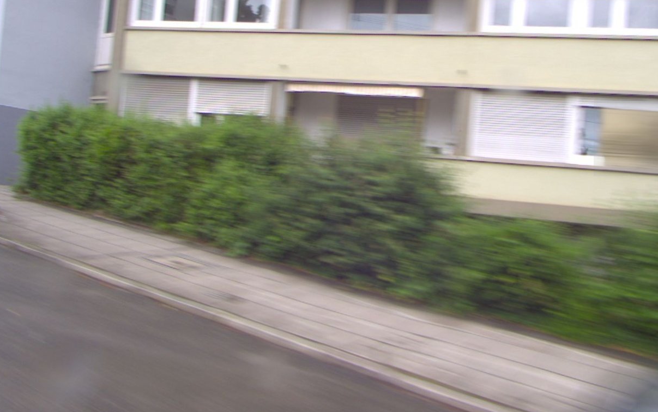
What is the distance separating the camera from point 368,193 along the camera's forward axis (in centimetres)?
737

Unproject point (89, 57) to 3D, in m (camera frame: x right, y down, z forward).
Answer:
(-7.12, -4.29, 16.80)

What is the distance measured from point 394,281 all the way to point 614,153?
6.93 meters

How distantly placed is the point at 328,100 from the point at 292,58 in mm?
1668

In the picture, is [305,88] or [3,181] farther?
[3,181]

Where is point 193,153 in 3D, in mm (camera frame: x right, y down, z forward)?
(-2456, -939, 10163)

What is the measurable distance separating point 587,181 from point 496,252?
6109 millimetres

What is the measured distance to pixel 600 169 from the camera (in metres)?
11.1

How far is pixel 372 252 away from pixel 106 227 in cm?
559

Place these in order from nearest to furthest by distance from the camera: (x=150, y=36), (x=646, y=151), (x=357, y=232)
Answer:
(x=357, y=232) → (x=646, y=151) → (x=150, y=36)

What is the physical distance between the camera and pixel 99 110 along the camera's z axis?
13.7 meters

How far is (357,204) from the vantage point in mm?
7371

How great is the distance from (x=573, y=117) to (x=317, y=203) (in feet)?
22.0

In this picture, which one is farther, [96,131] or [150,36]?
[150,36]

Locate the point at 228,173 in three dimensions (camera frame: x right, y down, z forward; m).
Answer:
(-1.73, -0.55, 9.56)

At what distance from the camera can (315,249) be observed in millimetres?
8269

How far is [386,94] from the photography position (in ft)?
41.5

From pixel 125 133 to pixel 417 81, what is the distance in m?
6.41

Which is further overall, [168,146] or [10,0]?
[10,0]

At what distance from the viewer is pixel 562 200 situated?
37.3 feet

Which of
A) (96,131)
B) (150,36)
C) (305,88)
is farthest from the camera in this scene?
(150,36)

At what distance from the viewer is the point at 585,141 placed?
38.1ft

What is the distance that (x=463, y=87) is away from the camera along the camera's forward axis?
1203 cm
